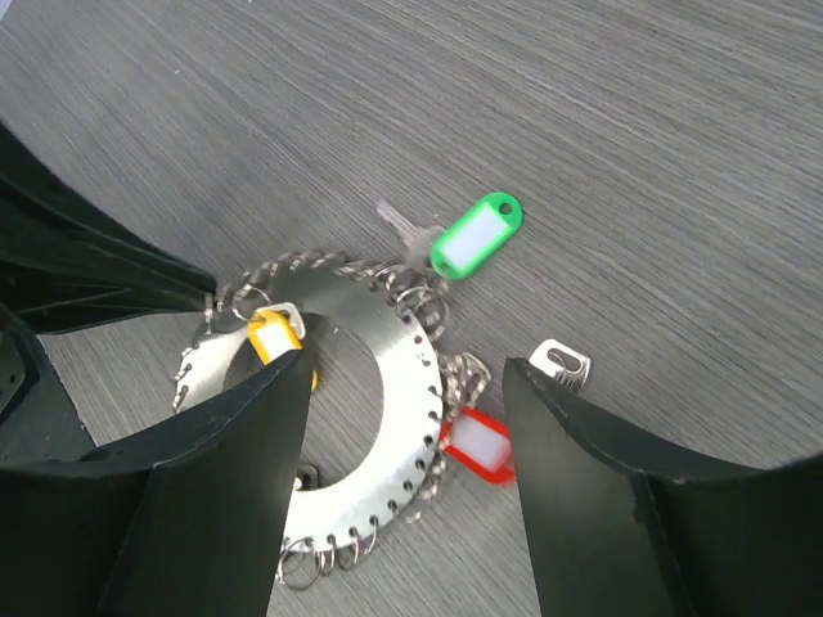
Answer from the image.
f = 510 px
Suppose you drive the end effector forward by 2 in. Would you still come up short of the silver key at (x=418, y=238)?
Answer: yes
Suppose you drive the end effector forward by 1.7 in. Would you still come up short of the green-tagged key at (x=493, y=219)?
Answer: yes
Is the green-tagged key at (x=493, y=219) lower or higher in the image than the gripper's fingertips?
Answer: higher
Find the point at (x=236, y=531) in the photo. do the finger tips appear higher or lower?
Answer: higher
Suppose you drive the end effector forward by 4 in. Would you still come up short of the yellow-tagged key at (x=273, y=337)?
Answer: no
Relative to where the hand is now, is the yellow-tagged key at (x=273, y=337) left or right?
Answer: left
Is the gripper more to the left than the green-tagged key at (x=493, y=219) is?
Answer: yes
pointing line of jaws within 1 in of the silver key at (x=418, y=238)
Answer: no
